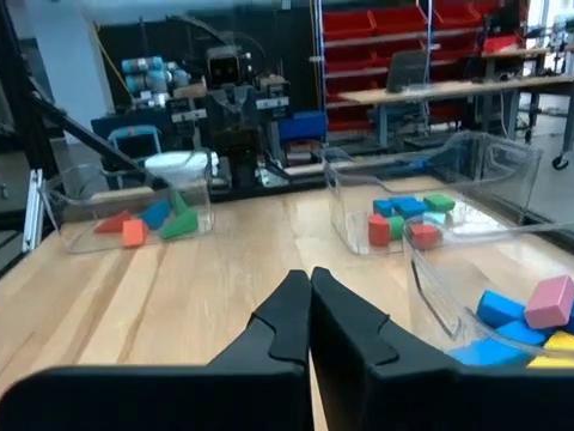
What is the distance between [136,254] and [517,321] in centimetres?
48.0

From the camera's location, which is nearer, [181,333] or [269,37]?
[181,333]

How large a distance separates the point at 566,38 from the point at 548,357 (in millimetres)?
3572

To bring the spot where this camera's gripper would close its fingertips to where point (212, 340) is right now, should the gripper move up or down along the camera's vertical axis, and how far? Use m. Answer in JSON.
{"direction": "down", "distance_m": 0.100}

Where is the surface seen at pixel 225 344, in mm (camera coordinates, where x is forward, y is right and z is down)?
(361, -58, 121)

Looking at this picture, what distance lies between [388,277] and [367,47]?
12.365 ft

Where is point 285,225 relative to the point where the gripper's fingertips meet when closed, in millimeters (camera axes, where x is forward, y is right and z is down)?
(505, -10, -3)

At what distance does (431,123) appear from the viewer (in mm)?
3627

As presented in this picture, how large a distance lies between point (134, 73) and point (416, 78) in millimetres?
2462

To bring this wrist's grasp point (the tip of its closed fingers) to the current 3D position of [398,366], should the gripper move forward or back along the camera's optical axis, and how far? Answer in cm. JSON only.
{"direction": "back", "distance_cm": 5.2}

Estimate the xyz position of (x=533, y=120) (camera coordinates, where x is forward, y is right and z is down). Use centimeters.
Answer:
(366.3, 229.1, -88.3)

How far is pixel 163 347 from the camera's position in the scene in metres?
0.36

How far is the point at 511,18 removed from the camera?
3601 mm

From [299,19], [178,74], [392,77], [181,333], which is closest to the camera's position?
[181,333]

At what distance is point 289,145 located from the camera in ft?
11.79

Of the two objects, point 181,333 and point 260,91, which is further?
point 260,91

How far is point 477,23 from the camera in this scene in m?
3.68

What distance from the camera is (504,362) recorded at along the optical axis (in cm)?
27.0

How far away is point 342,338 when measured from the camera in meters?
0.07

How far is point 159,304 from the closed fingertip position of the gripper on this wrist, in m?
0.37

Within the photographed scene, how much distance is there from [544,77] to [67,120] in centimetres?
348.7

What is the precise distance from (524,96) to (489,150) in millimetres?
3751

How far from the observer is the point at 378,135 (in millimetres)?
3183

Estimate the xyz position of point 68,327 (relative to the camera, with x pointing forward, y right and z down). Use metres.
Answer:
(0.406, -0.235, 0.120)

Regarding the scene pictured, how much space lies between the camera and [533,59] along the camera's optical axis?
11.268 ft

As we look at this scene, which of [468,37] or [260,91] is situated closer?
[260,91]

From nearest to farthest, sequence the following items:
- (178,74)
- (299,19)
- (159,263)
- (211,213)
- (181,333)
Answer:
(181,333)
(159,263)
(211,213)
(178,74)
(299,19)
